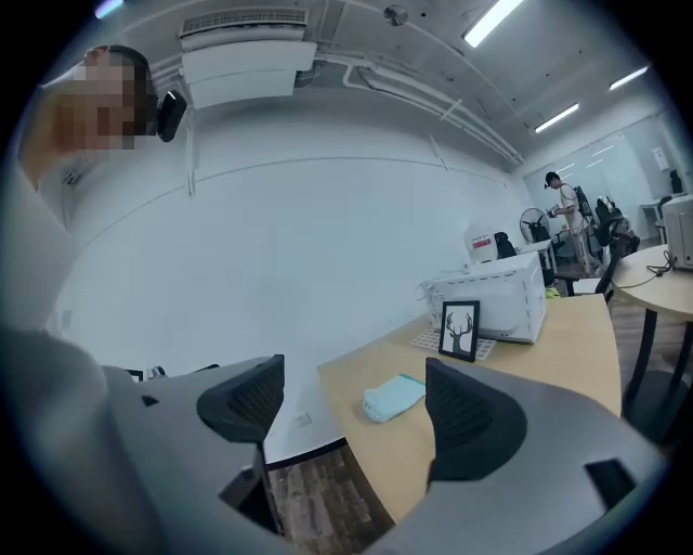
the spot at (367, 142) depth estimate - 1324 mm
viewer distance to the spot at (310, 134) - 1136 mm
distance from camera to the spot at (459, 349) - 483 mm
